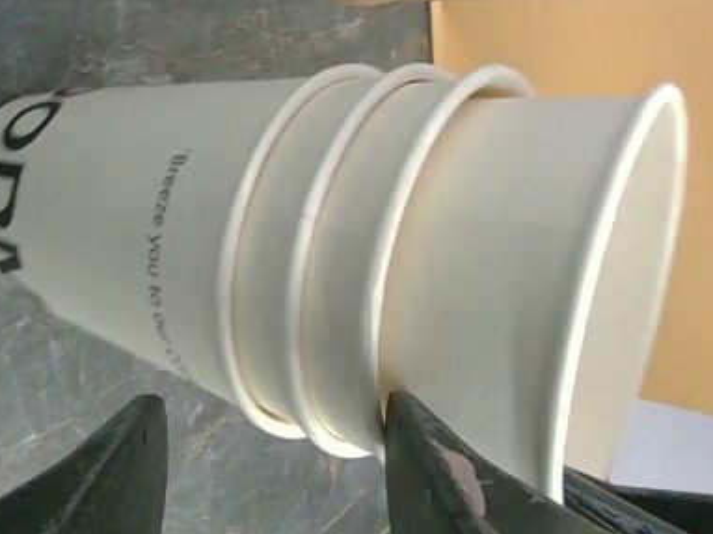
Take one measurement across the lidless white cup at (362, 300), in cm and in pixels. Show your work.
Physical size ≈ 7.2 cm
Edges: (308, 429), (454, 82)
Size in the image = √((454 - 308)² + (429 - 82)²) = 376 px
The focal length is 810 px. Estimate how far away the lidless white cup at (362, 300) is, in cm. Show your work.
Depth = focal length × physical size / size in the image = 810 × 7.2 / 376 = 15.5 cm
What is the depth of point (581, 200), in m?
0.125
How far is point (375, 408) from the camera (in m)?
0.149
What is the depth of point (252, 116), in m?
0.168
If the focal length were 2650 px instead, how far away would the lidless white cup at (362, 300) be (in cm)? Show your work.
Depth = focal length × physical size / size in the image = 2650 × 7.2 / 376 = 50.7 cm
